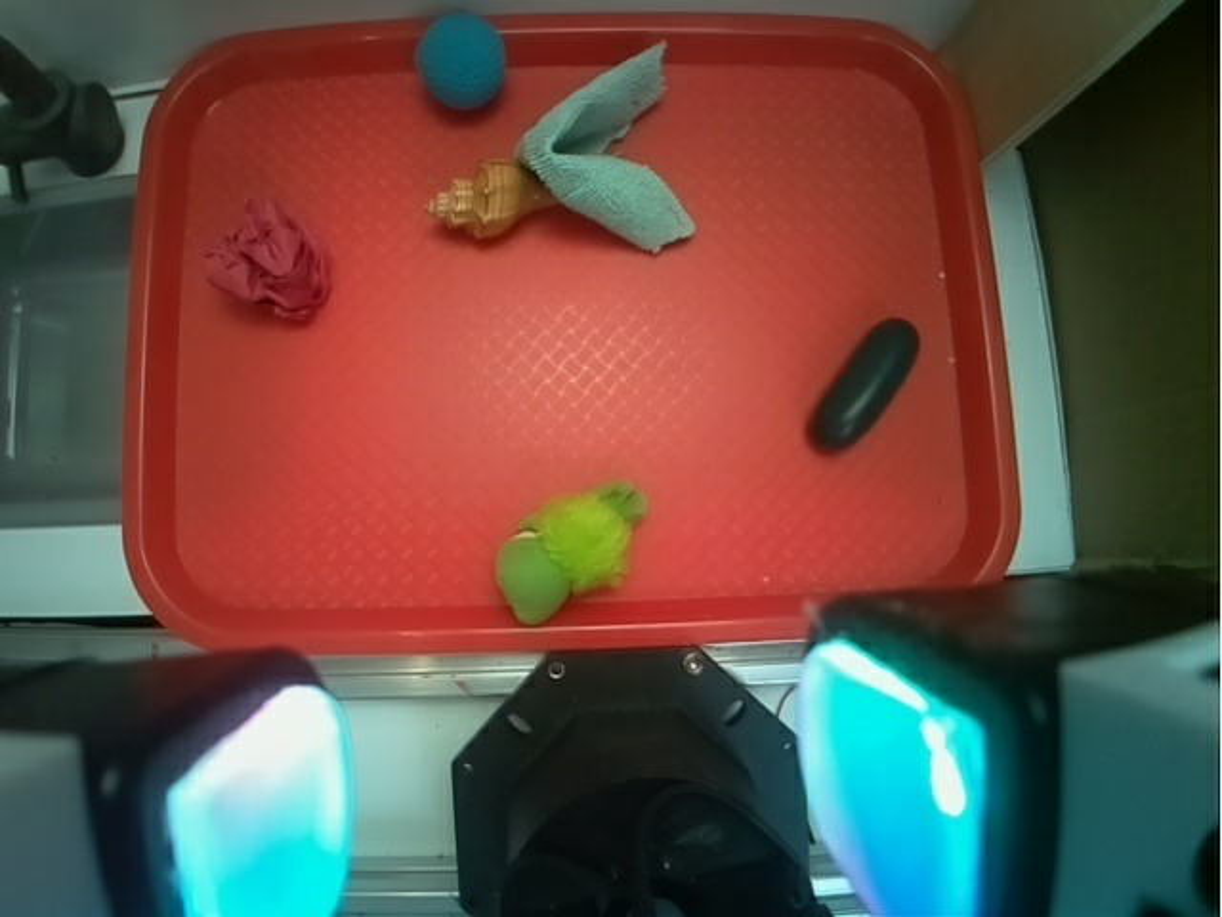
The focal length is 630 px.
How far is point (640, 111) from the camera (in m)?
0.29
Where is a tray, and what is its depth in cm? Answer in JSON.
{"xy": [384, 575], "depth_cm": 28.2}
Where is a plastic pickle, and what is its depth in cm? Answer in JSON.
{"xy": [863, 383], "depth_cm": 27.6}
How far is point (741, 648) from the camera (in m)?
0.28
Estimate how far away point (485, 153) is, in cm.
29.7
